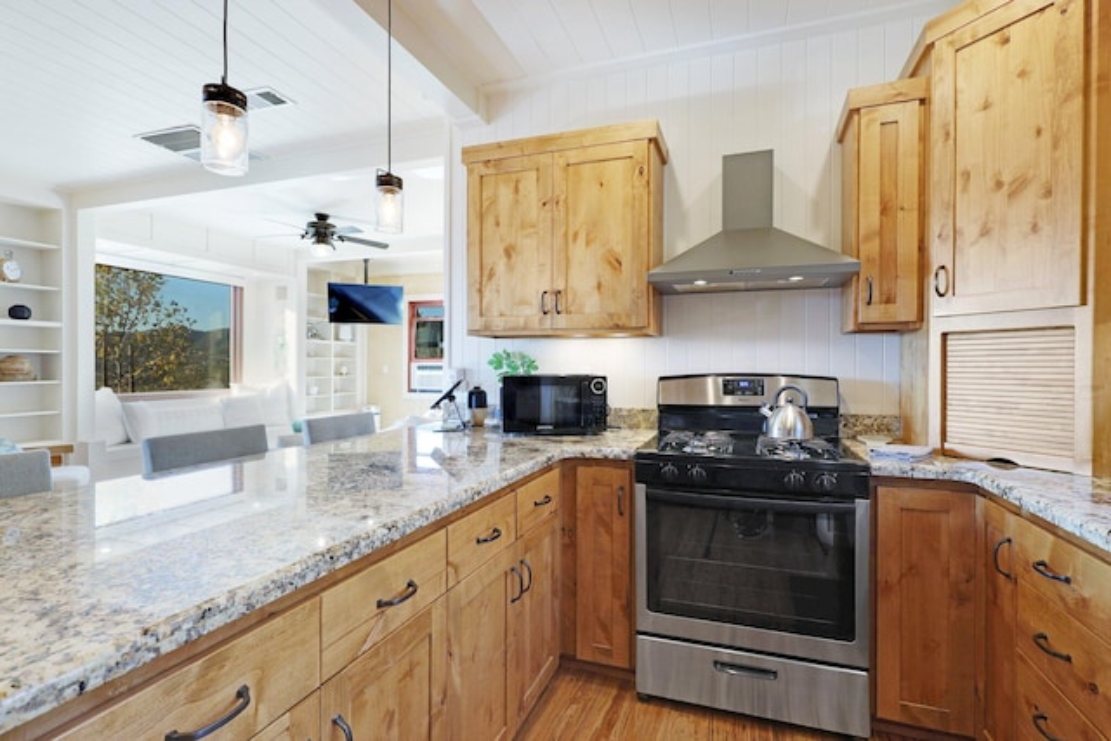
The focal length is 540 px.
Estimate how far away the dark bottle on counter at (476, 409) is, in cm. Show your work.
Edge pixels: (475, 385), (480, 427)
Actual size ≈ 21.2 cm
Size in the image = √((480 - 475)² + (427 - 385)²) = 42 px
Depth = focal length × actual size / size in the image = 540 × 21.2 / 42 = 272.6 cm
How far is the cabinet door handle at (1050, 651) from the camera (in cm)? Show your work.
Edge pixels: (1034, 634), (1069, 663)
Actual size ≈ 11.3 cm
Size in the image = √((1069 - 1034)² + (663 - 634)²) = 45 px
Depth = focal length × actual size / size in the image = 540 × 11.3 / 45 = 135.6 cm
